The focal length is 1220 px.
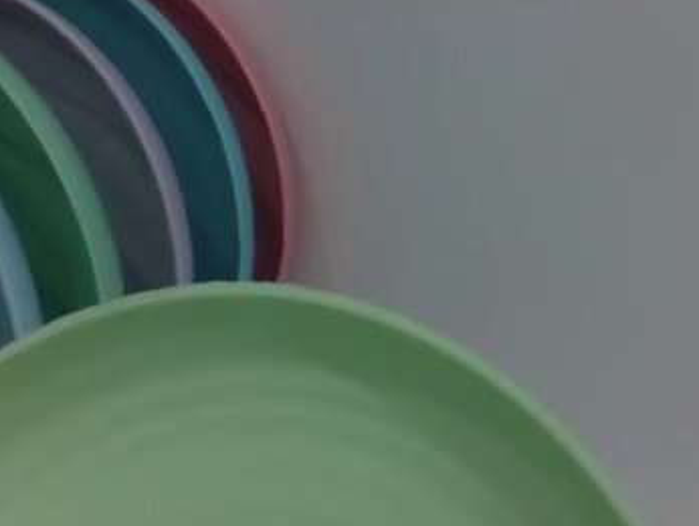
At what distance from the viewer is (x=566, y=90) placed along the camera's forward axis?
0.423 meters

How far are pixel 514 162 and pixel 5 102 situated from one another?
0.582 ft

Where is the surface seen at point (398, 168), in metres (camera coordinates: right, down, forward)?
(0.019, -0.037, 0.473)

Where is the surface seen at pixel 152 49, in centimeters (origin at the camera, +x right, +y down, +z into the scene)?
(-7.1, -7.7, 44.5)

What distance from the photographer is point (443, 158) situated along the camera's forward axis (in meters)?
0.461

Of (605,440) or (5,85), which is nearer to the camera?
(5,85)

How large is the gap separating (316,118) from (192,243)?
0.071 m

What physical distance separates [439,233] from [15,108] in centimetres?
16.9

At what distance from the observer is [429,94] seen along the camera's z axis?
0.453 meters

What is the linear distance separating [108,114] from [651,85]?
185mm

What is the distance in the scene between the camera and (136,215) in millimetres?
427

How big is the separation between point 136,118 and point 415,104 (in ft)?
0.340

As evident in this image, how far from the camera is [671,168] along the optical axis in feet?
1.360

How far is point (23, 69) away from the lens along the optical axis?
41.9 centimetres

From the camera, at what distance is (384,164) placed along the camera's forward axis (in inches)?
18.74

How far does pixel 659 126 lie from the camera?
16.19 inches

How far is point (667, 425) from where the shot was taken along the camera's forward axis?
457mm

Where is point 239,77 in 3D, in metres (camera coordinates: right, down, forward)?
(-0.042, -0.071, 0.468)

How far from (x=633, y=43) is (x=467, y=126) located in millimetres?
72

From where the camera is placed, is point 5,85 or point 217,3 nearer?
point 5,85
